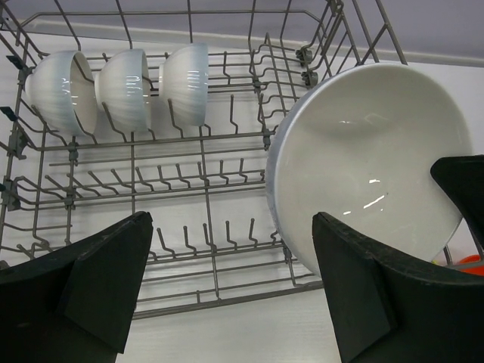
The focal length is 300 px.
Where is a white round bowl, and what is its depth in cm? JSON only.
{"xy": [57, 88], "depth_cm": 36.4}
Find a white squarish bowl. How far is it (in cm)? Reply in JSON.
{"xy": [184, 73], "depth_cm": 38.7}
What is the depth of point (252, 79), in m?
0.53
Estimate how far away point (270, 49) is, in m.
0.56
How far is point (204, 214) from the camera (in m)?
0.46
